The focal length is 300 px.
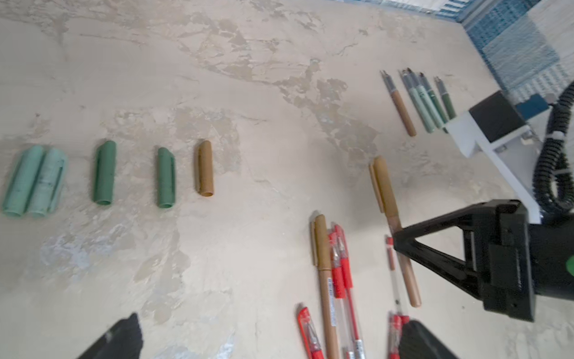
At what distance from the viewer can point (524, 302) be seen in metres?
0.209

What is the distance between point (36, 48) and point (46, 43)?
0.45 inches

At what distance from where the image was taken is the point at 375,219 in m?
0.405

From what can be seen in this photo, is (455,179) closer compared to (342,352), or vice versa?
(342,352)

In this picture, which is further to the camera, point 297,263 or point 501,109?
point 297,263

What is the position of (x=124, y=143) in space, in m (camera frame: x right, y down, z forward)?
(-0.166, -0.035, 0.298)

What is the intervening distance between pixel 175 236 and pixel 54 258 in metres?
0.095

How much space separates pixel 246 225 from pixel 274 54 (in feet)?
0.817

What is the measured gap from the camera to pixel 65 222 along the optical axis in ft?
0.824

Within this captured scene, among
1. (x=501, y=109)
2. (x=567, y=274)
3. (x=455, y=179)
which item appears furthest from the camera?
(x=455, y=179)

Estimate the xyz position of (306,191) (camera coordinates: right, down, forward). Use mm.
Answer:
(22, 13, 373)

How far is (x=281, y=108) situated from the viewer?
40.8 centimetres

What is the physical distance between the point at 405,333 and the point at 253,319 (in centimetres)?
22.2

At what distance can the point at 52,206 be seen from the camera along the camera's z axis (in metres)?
0.247

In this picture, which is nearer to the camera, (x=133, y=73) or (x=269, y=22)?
(x=133, y=73)

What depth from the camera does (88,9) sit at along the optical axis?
1.101ft

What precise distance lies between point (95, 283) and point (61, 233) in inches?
1.96

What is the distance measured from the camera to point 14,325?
21.5cm

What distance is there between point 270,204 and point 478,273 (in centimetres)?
19.8

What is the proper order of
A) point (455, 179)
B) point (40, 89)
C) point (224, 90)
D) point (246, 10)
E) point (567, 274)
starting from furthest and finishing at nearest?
point (455, 179)
point (246, 10)
point (224, 90)
point (40, 89)
point (567, 274)

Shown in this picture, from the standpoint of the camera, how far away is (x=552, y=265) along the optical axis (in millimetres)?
217

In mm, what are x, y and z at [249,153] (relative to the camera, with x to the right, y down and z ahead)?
(-47, -30, 358)

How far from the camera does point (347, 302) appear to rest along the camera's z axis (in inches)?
13.43
